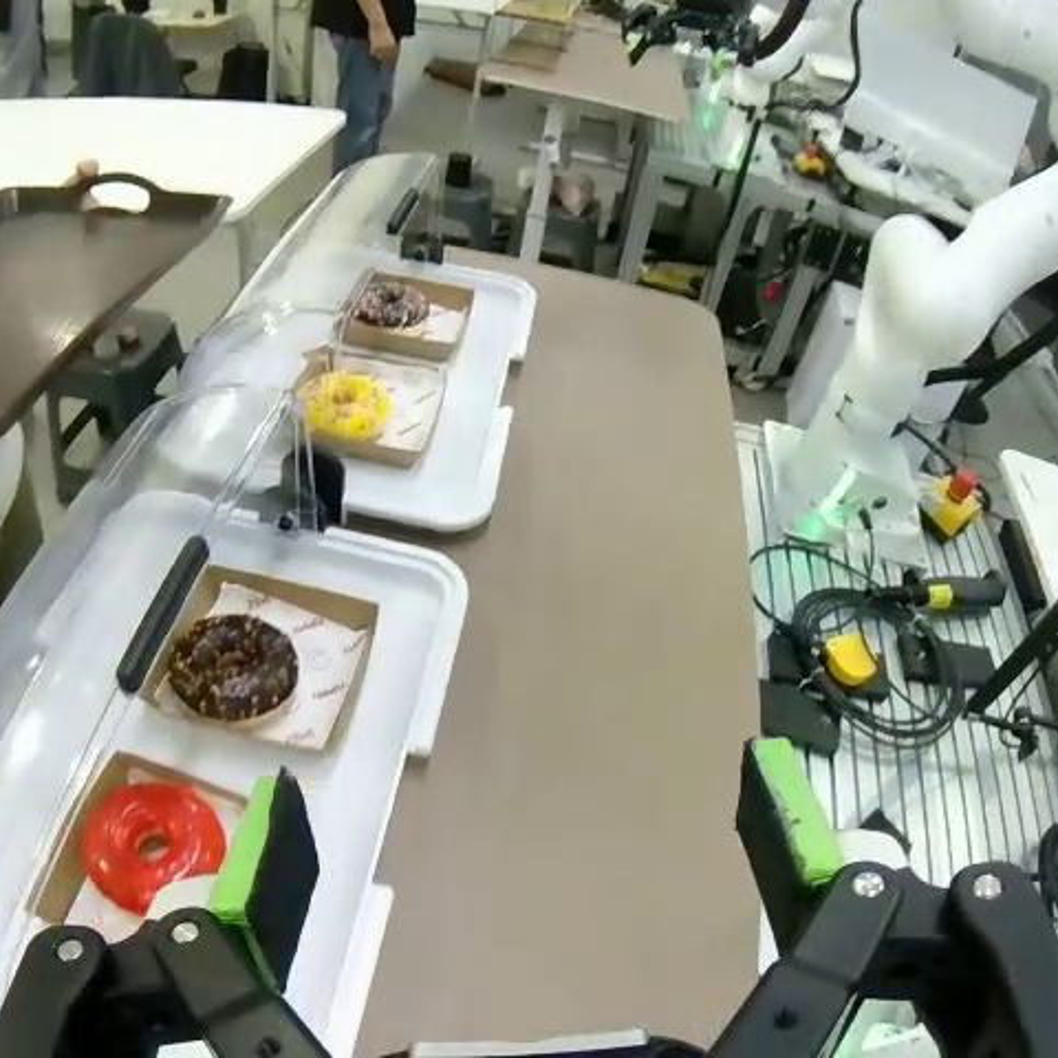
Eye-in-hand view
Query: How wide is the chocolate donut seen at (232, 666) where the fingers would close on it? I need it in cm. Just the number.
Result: 9.1
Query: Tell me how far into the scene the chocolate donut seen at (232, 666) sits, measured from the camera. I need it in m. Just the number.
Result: 0.543
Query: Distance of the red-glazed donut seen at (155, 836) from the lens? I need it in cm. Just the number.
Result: 45.3
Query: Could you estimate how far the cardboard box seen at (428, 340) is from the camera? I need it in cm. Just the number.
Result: 84.2
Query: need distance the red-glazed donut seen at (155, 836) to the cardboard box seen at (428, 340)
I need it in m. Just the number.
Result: 0.580
